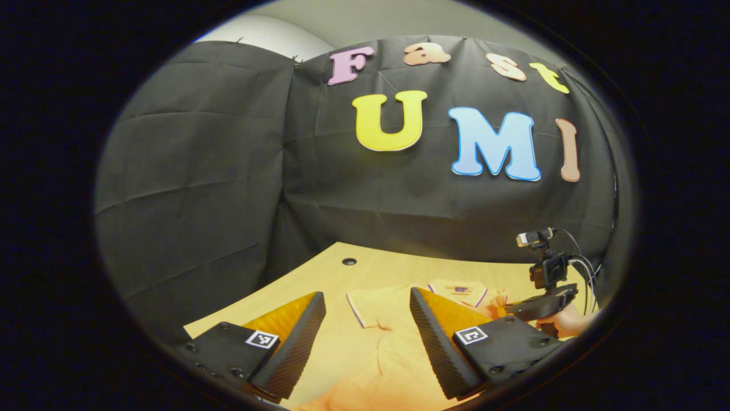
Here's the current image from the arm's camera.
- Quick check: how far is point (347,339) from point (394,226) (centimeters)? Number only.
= 53.7
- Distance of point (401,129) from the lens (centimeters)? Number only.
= 67.4
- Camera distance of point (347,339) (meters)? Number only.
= 0.288
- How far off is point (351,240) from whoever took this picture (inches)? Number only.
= 33.4
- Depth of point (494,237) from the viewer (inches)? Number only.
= 22.3
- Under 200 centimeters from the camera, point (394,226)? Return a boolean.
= True
